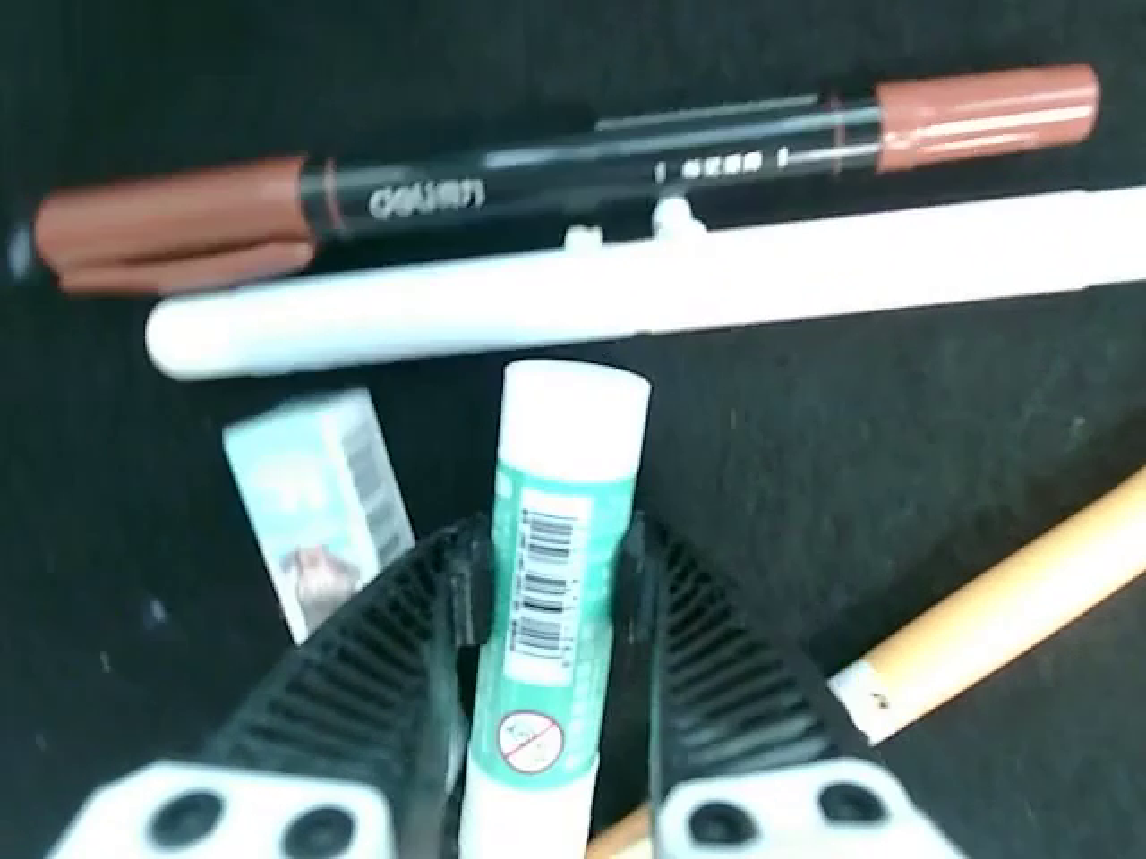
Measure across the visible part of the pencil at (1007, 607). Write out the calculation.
Real size ~ 1.3 cm
Edges: (985, 573), (1033, 646)
Size in the image = sqrt((1033 - 985)**2 + (646 - 573)**2) = 87 px
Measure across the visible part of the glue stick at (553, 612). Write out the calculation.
Real size ~ 1.8 cm
Edges: (493, 607), (611, 618)
Size in the image = sqrt((611 - 493)**2 + (618 - 607)**2) = 119 px
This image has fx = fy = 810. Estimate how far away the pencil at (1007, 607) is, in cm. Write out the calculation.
Depth = focal length * real size / size in the image = 810 * 1.3 / 87 = 12.1 cm
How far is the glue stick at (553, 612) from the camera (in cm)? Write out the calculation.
Depth = focal length * real size / size in the image = 810 * 1.8 / 119 = 12.3 cm
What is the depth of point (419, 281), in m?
0.117
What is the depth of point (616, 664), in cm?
13.9
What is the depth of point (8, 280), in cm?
13.0
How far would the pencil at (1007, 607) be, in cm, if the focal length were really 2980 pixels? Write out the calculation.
Depth = focal length * real size / size in the image = 2980 * 1.3 / 87 = 44.5 cm
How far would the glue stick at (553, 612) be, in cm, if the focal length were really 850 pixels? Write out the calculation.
Depth = focal length * real size / size in the image = 850 * 1.8 / 119 = 12.9 cm
